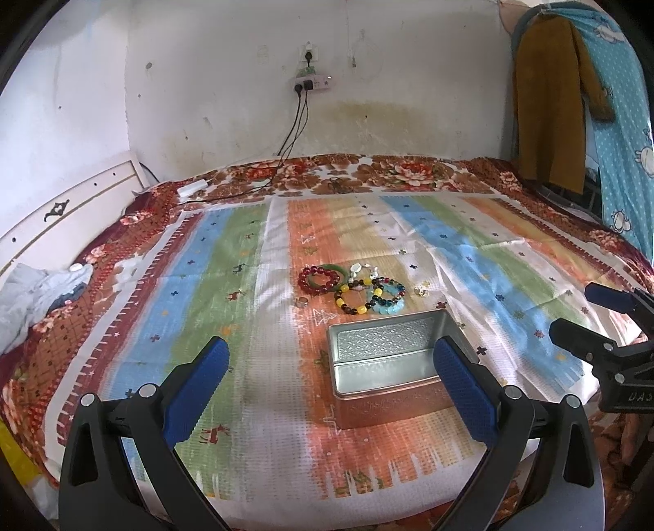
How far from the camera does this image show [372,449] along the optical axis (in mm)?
194

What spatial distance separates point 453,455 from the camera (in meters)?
0.172

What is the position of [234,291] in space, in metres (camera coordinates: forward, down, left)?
(0.416, 0.037, 0.170)

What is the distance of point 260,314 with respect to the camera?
0.367 metres

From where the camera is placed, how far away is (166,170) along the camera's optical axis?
1.019m

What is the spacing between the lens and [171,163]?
3.292ft

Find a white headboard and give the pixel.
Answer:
(61, 213)

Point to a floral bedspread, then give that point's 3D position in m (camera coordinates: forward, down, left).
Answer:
(409, 172), at (1.009, -0.429, -0.342)

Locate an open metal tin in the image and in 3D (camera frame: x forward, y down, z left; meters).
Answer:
(388, 364), at (0.284, 0.114, -0.070)

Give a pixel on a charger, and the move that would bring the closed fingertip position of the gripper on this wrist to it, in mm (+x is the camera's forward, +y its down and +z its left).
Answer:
[192, 188], offset (813, -392, 610)

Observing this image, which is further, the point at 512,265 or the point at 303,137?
the point at 303,137

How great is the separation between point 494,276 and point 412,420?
1.169ft

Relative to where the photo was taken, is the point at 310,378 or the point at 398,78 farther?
the point at 398,78

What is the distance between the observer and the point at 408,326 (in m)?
0.274

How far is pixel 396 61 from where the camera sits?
0.852 metres

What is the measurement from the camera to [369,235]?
584 millimetres

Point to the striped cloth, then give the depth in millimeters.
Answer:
[204, 286], 428 millimeters

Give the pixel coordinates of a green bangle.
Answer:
(319, 278)

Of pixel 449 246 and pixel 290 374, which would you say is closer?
pixel 290 374

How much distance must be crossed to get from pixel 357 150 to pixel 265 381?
1108 mm

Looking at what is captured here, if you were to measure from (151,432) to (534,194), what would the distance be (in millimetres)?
1379

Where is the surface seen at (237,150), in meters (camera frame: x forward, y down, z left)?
(1.032, -0.560, 0.444)

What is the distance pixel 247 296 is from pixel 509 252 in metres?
0.600
